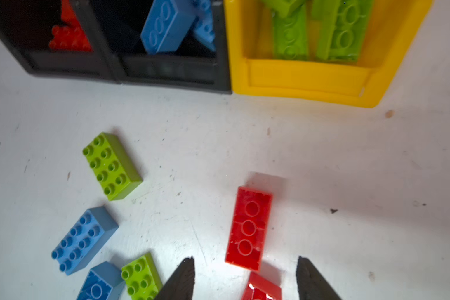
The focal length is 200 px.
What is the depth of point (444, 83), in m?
0.173
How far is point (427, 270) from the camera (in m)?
0.166
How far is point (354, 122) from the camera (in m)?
0.185
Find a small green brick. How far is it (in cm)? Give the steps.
Position in the image: (142, 281)
Edge pixels: (127, 290), (160, 279)
Apparent size = sqrt((160 - 127)^2 + (290 - 279)^2) = 35 px
Actual size ≈ 3.5 cm
Depth = focal length * actual size / apparent size = 200 * 3.5 / 35 = 20.0 cm
